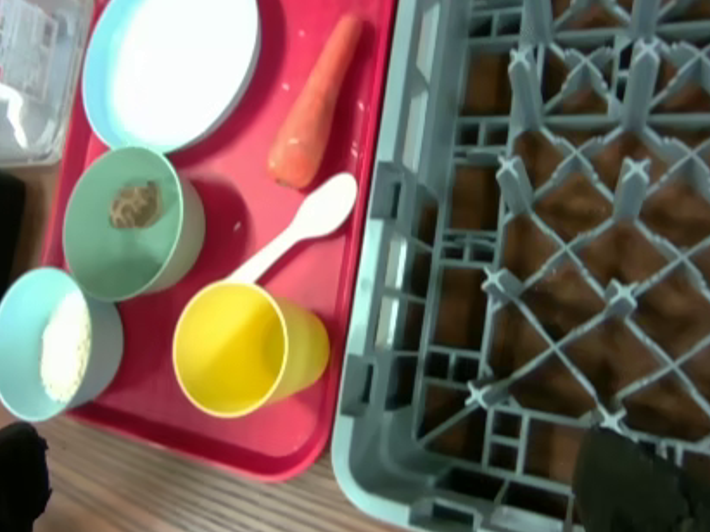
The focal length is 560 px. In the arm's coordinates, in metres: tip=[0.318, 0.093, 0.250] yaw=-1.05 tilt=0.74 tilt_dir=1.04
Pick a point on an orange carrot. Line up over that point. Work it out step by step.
Orange carrot: at (297, 151)
Where the gripper would land: (470, 394)
Error right in the picture ≈ -0.114 m
Error up in the picture ≈ 0.151 m
Picture right, in the arm's axes = (cos(yaw), sin(yaw)) = (cos(-1.05), sin(-1.05)) = (0.498, -0.867)
Picture up, in the arm's axes = (-sin(yaw), cos(yaw)) = (0.867, 0.498)
Move = error right × picture right + error up × picture up = -0.114 × (0.498, -0.867) + 0.151 × (0.867, 0.498) = (0.074, 0.174) m
New position = tip + move = (0.318, 0.093) + (0.074, 0.174) = (0.392, 0.267) m
Distance to move = √(0.074² + 0.174²) = 0.189 m
Already lined up (within 0.02 m)? 0.189 ≥ 0.02, so no
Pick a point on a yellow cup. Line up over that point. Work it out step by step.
Yellow cup: at (251, 341)
Where the gripper would land: (470, 394)
Error right in the picture ≈ -0.149 m
Error up in the picture ≈ 0.026 m
Picture right, in the arm's axes = (cos(yaw), sin(yaw)) = (cos(-1.05), sin(-1.05)) = (0.498, -0.867)
Picture up, in the arm's axes = (-sin(yaw), cos(yaw)) = (0.867, 0.498)
Move = error right × picture right + error up × picture up = -0.149 × (0.498, -0.867) + 0.026 × (0.867, 0.498) = (-0.052, 0.142) m
New position = tip + move = (0.318, 0.093) + (-0.052, 0.142) = (0.266, 0.235) m
Distance to move = √((-0.052)² + 0.142²) = 0.151 m
Already lined up (within 0.02 m)? 0.151 ≥ 0.02, so no
